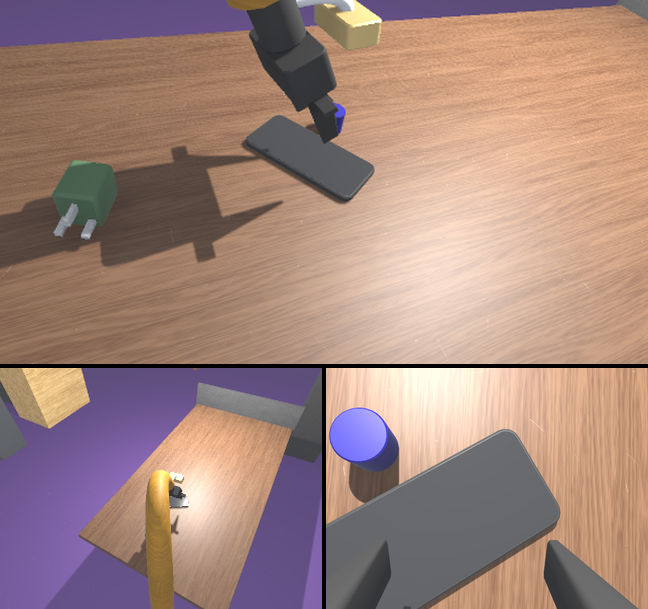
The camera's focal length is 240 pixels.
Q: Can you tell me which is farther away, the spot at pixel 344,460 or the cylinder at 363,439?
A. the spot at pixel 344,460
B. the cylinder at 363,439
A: A
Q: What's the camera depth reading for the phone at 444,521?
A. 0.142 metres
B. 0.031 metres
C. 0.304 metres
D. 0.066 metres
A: A
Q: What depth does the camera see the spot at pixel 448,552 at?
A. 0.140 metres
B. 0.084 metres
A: A
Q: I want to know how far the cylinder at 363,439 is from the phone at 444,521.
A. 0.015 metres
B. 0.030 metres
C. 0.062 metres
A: C
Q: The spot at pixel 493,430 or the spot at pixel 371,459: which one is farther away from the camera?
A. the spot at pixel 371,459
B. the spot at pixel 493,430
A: B
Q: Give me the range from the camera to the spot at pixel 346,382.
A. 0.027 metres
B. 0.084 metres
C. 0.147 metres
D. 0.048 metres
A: C
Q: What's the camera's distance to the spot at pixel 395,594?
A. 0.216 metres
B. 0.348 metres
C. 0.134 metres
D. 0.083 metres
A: C
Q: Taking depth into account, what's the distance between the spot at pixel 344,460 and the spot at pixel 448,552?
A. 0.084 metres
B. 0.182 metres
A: A
